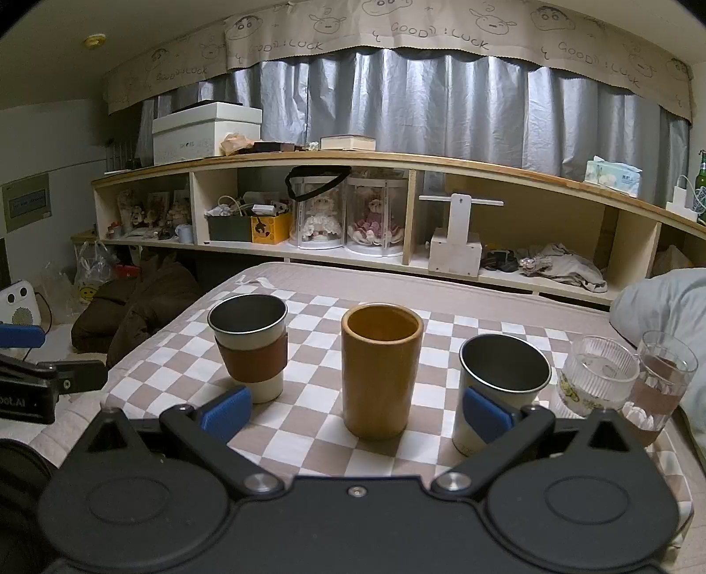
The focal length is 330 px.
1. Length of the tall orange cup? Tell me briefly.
close to 136mm
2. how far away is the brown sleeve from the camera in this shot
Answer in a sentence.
I'd estimate 305mm.
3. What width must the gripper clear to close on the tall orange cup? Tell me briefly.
Around 67mm, I'd say.
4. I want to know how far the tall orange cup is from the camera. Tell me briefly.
268mm or so.
